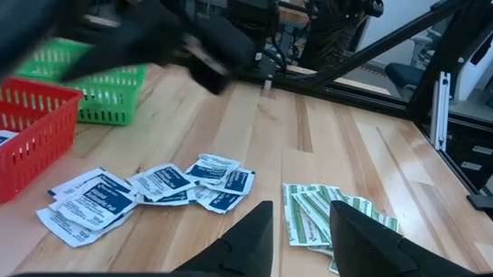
The in-plane displacement between the gripper axis and the red basket located at (31, 107) amounts to ten inches left and zero inches up.
Lining up the fingers on the green basket located at (109, 88) means moving them seven inches left and one inch up.
Centering the tool tip on the small white packet located at (209, 170) calls for a sideways translation of three inches left.
Along the gripper's pointing direction, the small white packet located at (209, 170) lies ahead of the fingertips by eight inches.
Looking through the camera, the green basket located at (109, 88) is about twelve inches away.
